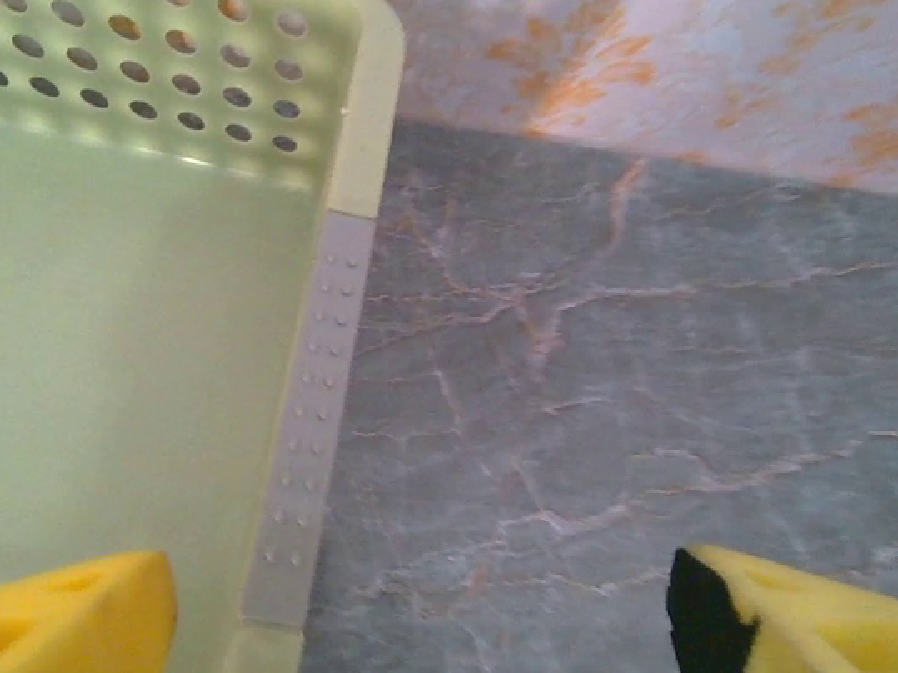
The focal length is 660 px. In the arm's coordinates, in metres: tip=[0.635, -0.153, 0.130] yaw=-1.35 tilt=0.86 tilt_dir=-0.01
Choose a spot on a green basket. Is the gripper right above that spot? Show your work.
Green basket: at (357, 187)
Spot straight below the gripper: (330, 589)
Offset right in the image: about -0.007 m (measured parallel to the ground, though from here the point appears right of the landing spot)
Offset up in the image: about 0.078 m
Image right, in the arm's axes = (cos(yaw), sin(yaw)) = (cos(-1.35), sin(-1.35)) = (0.219, -0.976)
Image up, in the arm's axes = (-sin(yaw), cos(yaw)) = (0.976, 0.219)
Move = offset right * image right + offset up * image up = -0.007 * (0.219, -0.976) + 0.078 * (0.976, 0.219) = (0.075, 0.024) m
Goal = tip + move = (0.635, -0.153) + (0.075, 0.024) = (0.710, -0.129) m
Length of the move = sqrt(0.075^2 + 0.024^2) = 0.079 m
Lined up (within 0.02 m)? 0.079 >= 0.02, so no
